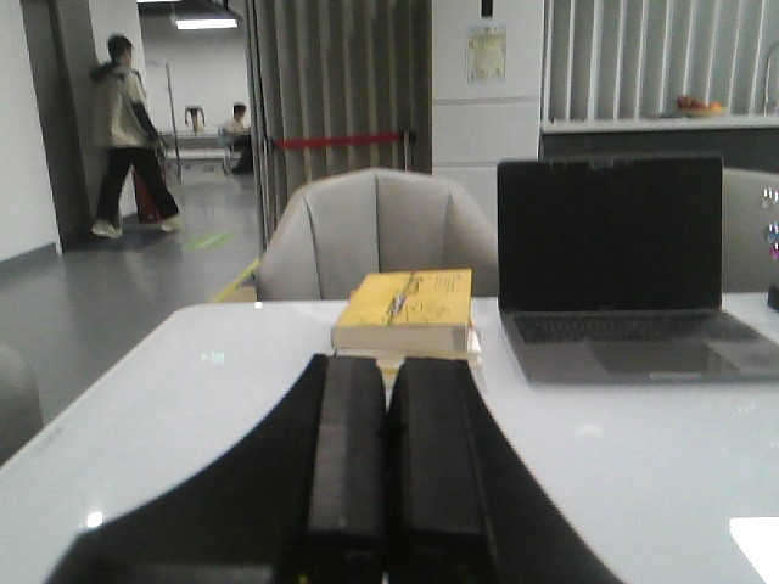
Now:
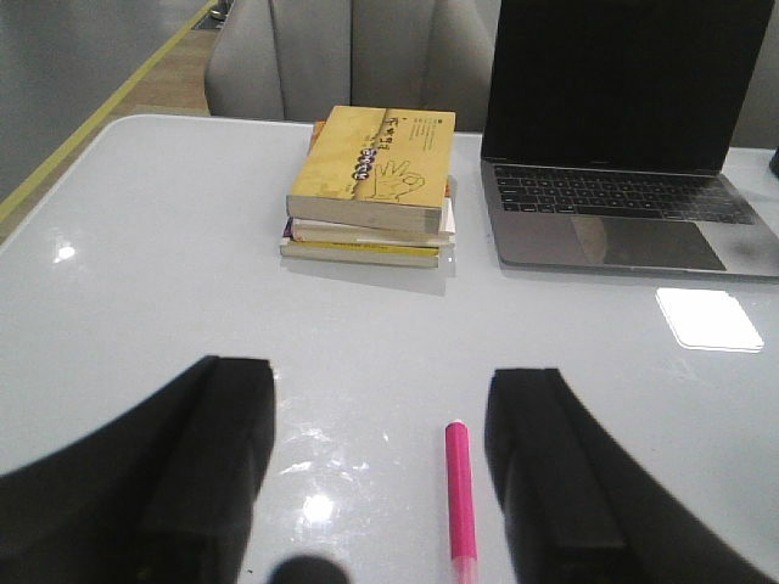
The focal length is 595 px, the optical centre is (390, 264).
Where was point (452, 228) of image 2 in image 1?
[478, 349]
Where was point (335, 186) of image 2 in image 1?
[372, 320]
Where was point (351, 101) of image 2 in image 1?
hidden
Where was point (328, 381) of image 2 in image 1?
hidden
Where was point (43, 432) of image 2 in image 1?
[113, 519]
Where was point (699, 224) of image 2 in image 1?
[709, 343]
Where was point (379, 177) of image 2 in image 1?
[409, 312]
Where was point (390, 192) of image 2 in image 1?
[420, 319]
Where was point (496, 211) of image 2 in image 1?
[518, 345]
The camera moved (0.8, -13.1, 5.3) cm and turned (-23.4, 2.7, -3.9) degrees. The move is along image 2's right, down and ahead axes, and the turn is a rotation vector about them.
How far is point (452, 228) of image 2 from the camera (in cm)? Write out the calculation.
Same point in image 1: (478, 349)
Lens distortion: small
Corrected for the turn = (478, 349) rotated by (23.4, -2.7, 3.9) degrees = (453, 107)
Shift in y = 107 - 228 = -121 px
Pixels from centre = 107 - 264 = -157 px
Depth = (focal length · move down - pixels from centre · move ahead) / shift = (595 · (-13.1) - (-157) · 5.3) / (-121) = (-7794.5 - (-832.1)) / (-121) = -6962.4 / (-121) = 57.5 cm
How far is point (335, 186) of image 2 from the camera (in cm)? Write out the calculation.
Same point in image 1: (372, 320)
Lens distortion: small
Corrected for the turn = (372, 320) rotated by (23.4, -2.7, 3.9) degrees = (347, 68)
Shift in y = 68 - 186 = -118 px
Pixels from centre = 68 - 264 = -196 px
Depth = (focal length · move down - pixels from centre · move ahead) / shift = (595 · (-13.1) - (-196) · 5.3) / (-118) = (-7794.5 - (-1038.8)) / (-118) = -6755.7 / (-118) = 57.3 cm
